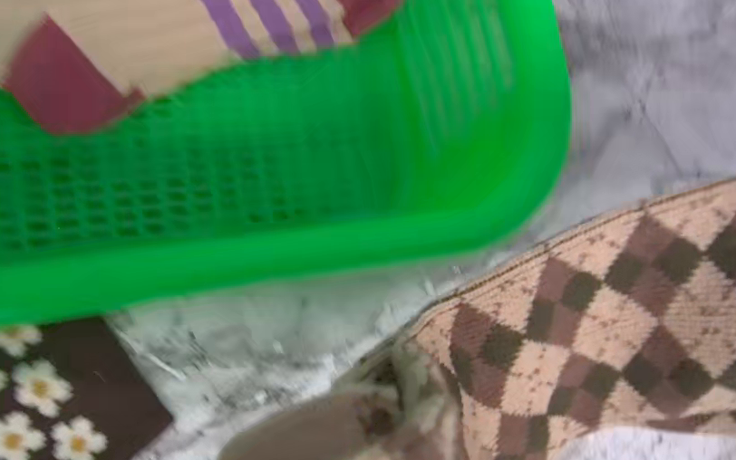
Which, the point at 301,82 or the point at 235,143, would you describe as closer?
the point at 235,143

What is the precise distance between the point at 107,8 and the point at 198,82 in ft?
0.156

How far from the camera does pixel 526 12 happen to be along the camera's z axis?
262 millimetres

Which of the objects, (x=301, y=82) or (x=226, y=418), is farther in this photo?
(x=301, y=82)

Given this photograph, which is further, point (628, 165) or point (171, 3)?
point (628, 165)

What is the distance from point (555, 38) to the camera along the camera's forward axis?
0.262 meters

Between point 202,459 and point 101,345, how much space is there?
0.207 ft

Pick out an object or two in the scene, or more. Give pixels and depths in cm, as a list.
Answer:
- tan fabric [715,308]: 16.5 cm

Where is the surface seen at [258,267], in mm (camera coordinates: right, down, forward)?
(-35, 12, 199)

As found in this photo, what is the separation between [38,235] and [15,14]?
8.6 cm

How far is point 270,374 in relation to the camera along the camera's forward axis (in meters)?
0.280

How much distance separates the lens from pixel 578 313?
165 millimetres

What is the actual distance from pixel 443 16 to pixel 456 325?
0.189 meters

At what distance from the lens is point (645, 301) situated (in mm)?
167

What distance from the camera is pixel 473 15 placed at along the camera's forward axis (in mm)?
279

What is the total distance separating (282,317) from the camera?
0.289 m

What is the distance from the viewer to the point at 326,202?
30.9cm

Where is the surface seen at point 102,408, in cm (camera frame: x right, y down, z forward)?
(-11.1, 7.1, 25.0)
